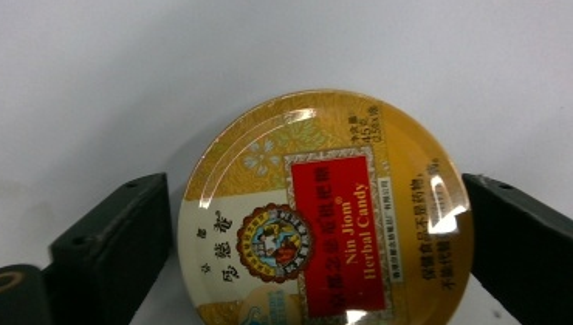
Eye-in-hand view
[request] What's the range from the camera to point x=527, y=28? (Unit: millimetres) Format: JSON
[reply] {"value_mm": 105}
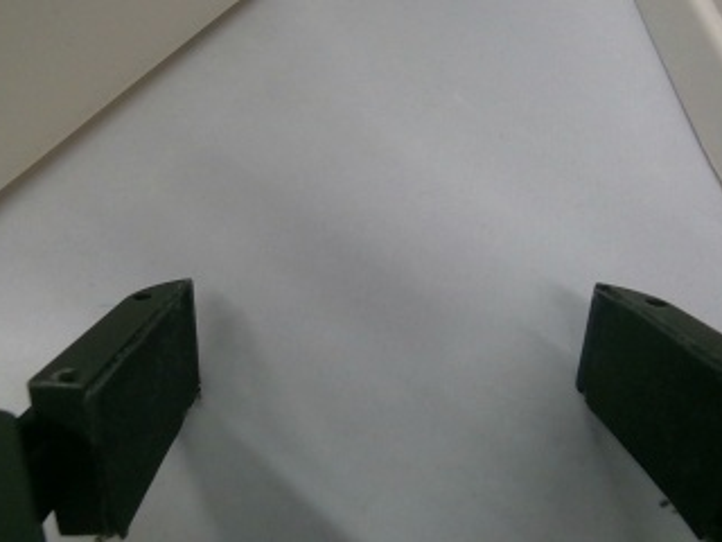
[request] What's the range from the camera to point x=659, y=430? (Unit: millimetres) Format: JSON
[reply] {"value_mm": 74}
